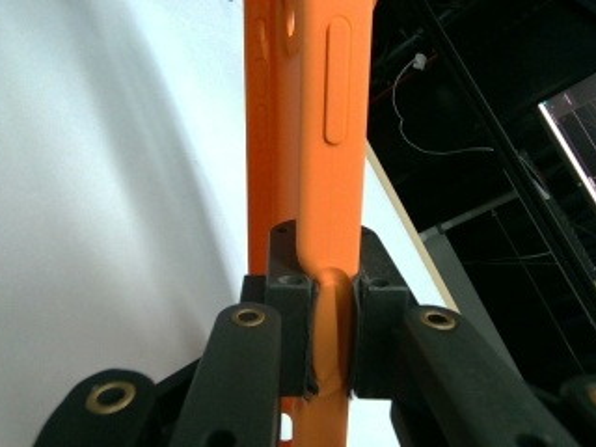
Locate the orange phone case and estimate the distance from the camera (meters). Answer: column 308, row 140, 0.069 meters
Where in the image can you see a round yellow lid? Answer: Not in the image.
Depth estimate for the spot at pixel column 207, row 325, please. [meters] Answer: 0.165 meters.
